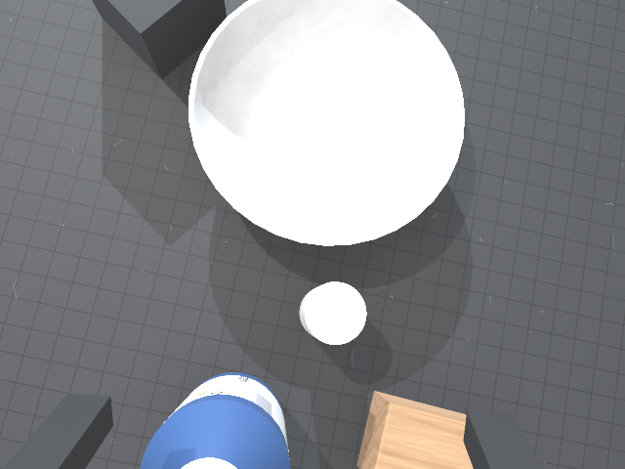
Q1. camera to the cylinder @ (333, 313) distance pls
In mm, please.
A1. 269

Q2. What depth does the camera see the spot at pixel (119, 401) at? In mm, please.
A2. 301

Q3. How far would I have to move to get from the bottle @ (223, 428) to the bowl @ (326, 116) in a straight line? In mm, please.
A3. 202

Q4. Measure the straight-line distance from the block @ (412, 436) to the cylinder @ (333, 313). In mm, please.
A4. 75

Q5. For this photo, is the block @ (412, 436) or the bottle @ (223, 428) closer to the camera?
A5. bottle

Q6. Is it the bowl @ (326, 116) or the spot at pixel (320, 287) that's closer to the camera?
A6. spot at pixel (320, 287)

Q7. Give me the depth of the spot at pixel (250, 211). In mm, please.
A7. 283

